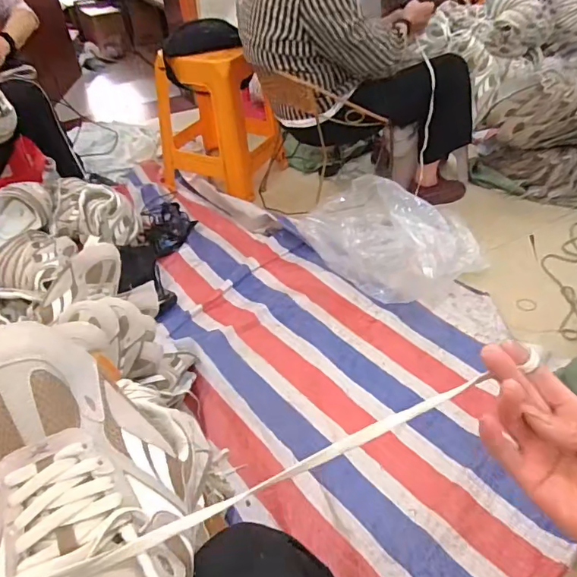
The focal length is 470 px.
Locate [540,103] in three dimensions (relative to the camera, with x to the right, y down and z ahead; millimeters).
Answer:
(780, -571, 1454)

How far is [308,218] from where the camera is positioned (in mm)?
1435

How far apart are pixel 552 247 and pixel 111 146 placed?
1.617 metres

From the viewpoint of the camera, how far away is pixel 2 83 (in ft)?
4.400

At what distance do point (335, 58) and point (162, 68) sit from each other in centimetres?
57.5

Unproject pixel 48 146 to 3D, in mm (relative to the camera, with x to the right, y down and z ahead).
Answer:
(-789, -467, 1545)

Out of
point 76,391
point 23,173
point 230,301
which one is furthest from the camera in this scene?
point 23,173

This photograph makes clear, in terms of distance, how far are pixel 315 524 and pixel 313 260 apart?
73.8cm

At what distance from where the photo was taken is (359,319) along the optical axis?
48.25 inches

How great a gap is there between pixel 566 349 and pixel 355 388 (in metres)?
0.538

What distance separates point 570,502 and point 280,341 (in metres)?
0.885

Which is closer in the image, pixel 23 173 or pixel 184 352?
pixel 184 352

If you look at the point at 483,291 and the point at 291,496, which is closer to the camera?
the point at 291,496

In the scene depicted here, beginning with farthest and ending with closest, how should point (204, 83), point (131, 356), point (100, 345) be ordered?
point (204, 83)
point (131, 356)
point (100, 345)

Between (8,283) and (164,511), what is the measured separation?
113.1 centimetres

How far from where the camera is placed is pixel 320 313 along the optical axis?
1.234 metres

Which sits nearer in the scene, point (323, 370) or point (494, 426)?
point (494, 426)

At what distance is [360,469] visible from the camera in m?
0.929

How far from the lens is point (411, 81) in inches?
55.81

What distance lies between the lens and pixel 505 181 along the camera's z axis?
1.708m

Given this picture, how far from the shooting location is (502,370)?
12.55 inches

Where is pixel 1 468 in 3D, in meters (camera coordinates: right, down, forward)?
(-0.185, 0.116, 0.303)

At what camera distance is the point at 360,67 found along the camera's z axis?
1.218 metres
